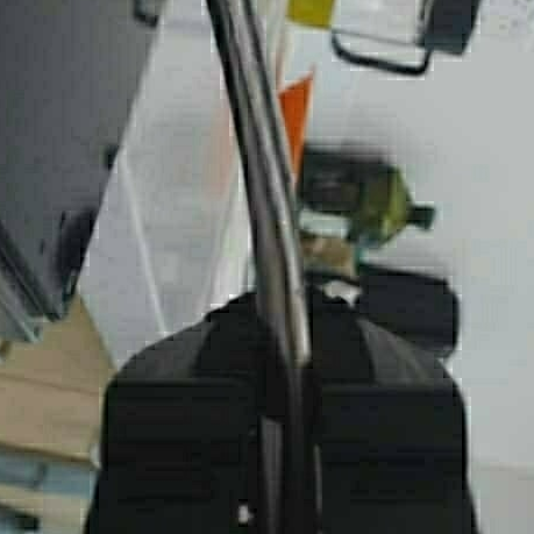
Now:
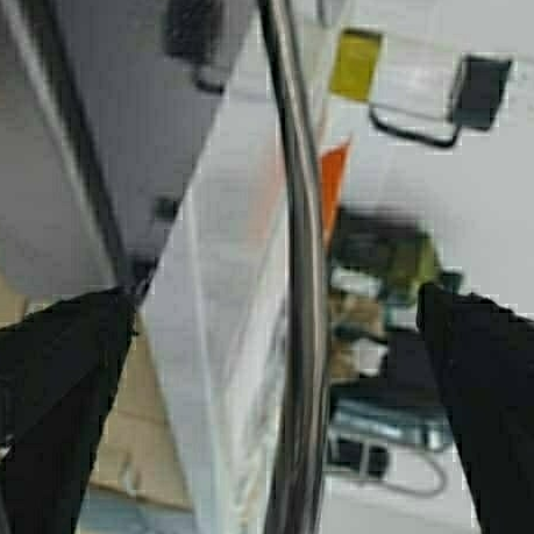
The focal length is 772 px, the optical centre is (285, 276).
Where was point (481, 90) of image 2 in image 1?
[452, 8]
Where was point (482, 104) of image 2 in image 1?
[453, 27]
